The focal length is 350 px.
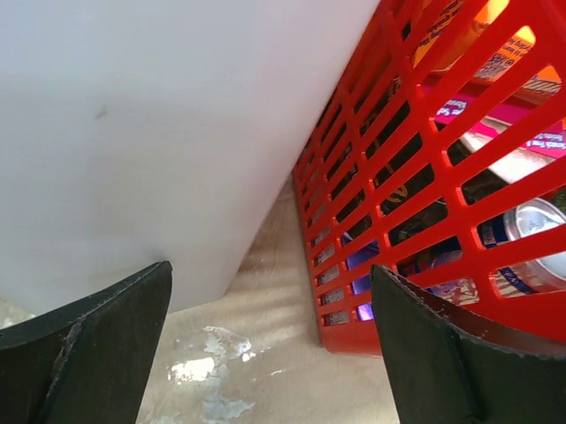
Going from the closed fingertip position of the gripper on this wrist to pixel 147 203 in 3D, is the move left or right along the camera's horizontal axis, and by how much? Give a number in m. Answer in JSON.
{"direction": "left", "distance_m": 0.035}

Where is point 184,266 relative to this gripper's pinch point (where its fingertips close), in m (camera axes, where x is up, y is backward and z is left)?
(0.001, -0.011, 0.040)

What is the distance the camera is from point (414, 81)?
0.138m

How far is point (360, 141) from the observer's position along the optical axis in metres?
0.183

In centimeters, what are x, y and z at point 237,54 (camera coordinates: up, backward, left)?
(3.3, -7.1, 1.1)

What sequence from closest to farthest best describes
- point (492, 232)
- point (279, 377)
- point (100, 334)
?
point (100, 334) → point (492, 232) → point (279, 377)

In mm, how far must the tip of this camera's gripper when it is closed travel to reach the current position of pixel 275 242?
127

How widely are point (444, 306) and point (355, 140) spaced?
0.373 ft

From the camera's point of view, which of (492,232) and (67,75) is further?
(492,232)

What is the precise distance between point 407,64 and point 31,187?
0.453 feet

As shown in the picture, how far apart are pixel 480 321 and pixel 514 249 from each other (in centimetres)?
2.7

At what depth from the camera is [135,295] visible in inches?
4.44

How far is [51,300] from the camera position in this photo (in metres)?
0.158

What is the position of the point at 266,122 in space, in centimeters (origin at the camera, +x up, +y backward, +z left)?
(2.6, -9.7, 0.6)

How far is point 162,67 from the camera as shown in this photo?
0.219ft

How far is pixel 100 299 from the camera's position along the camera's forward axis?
9.9 centimetres

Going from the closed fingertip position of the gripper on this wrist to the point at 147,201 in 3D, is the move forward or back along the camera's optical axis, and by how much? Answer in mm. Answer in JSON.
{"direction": "back", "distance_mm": 44}

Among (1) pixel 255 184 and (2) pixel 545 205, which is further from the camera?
(2) pixel 545 205

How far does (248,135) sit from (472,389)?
80 millimetres

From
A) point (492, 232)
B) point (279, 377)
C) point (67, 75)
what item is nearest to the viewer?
point (67, 75)

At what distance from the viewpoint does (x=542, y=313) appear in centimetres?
9.2

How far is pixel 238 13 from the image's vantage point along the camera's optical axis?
0.063 m

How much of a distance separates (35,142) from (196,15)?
0.145ft

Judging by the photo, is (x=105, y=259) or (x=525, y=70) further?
(x=105, y=259)

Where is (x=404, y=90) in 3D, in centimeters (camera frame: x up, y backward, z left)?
(5.2, -14.4, -4.9)

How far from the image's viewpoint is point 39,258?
118 millimetres

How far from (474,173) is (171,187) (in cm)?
9.6
